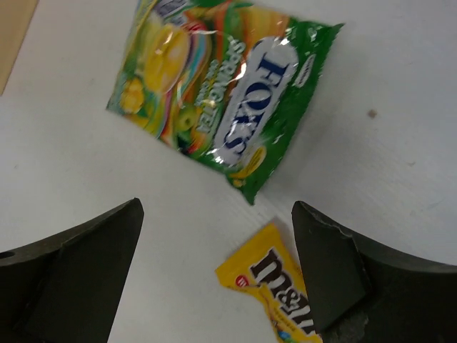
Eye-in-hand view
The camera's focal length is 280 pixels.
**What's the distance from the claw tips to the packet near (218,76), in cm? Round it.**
10

